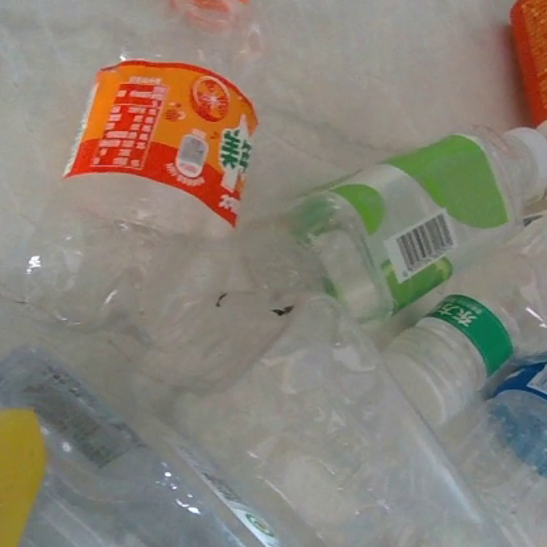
Input: In the frame, are the jaws right or left of the orange-label bottle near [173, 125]?
Output: right
Input: As seen in this image, should the gripper go down or up to get clear of the orange-label bottle?
Output: down
